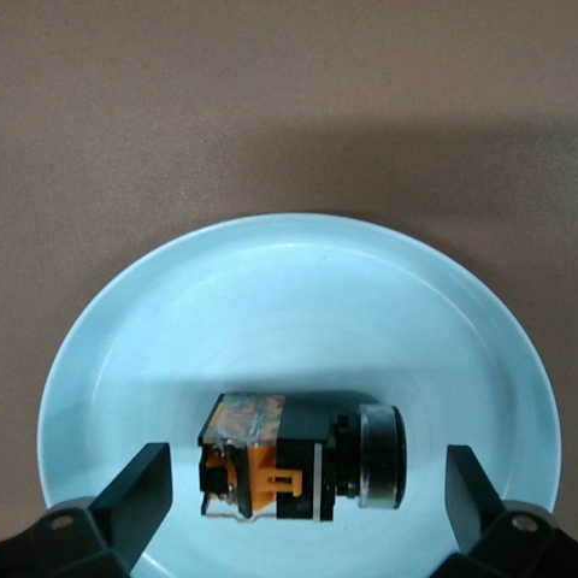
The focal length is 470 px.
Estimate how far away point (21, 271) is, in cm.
17.0
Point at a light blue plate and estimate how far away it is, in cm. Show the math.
Location: (283, 304)
Edge pixels: (43, 396), (552, 396)
Size in pixels = 552 - 43 = 509 px
True size ≈ 17.5 cm
Distance = focal length · true size / size in pixels = 470 · 17.5 / 509 = 16.2 cm
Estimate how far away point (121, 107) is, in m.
0.157
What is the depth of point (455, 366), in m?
0.170
